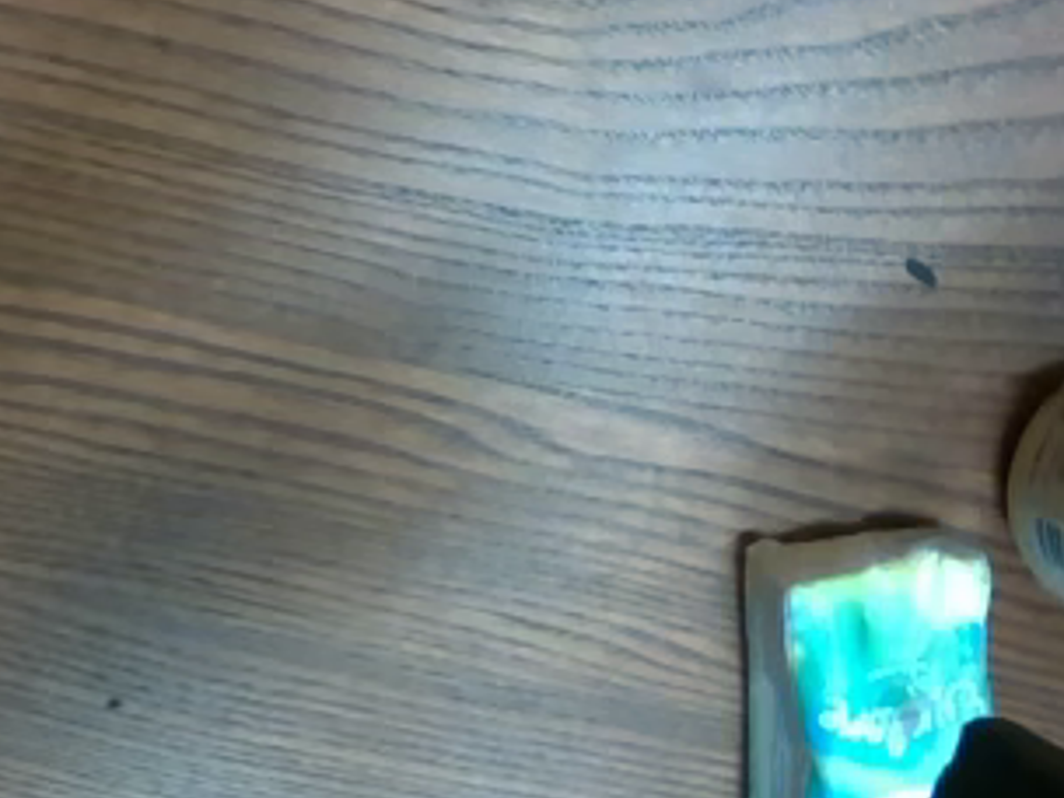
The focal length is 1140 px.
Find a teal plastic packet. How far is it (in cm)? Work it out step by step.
Position in the image: (862, 603)
Edge pixels: (749, 702), (990, 697)
Span in pixels = sqrt((990 - 749)^2 + (702 - 697)^2) = 241 px
Actual span ≈ 5.2 cm
Depth = focal length * actual span / span in pixels = 1140 * 5.2 / 241 = 24.6 cm
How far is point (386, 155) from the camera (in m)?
0.26
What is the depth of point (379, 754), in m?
0.28
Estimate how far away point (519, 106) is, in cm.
25.9
